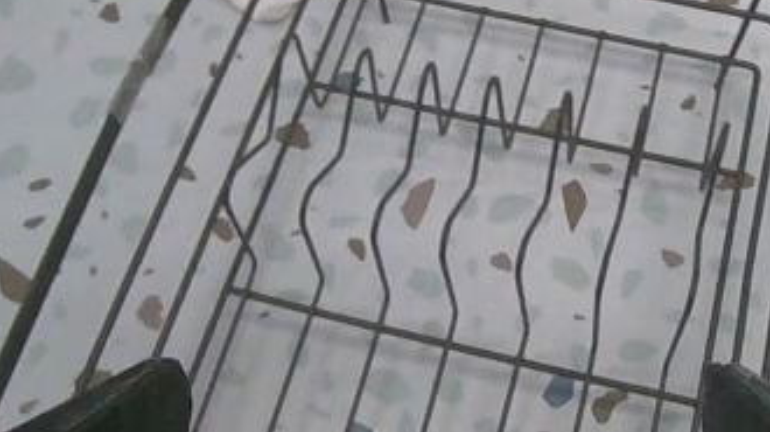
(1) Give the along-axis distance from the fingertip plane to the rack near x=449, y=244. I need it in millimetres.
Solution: 200 mm forward.
